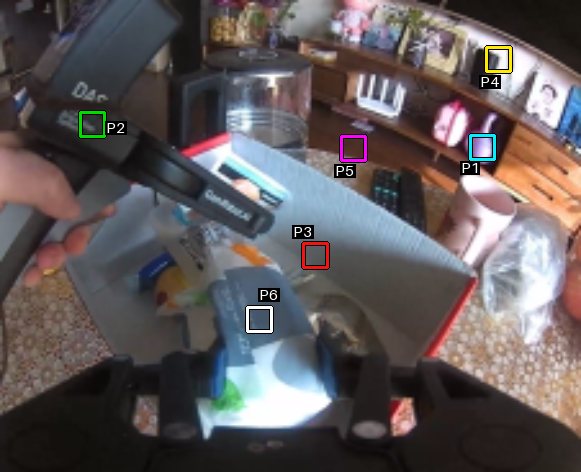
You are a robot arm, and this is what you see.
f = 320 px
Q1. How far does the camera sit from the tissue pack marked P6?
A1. 129mm.

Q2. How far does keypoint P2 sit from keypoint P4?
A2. 1757mm.

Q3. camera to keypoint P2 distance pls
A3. 106mm.

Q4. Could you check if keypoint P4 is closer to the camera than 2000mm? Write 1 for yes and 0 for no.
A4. 1

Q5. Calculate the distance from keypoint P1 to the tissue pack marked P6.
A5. 1524mm.

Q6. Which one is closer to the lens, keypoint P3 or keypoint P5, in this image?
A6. Keypoint P3.

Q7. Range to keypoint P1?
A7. 1265mm.

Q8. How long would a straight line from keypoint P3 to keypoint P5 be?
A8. 1383mm.

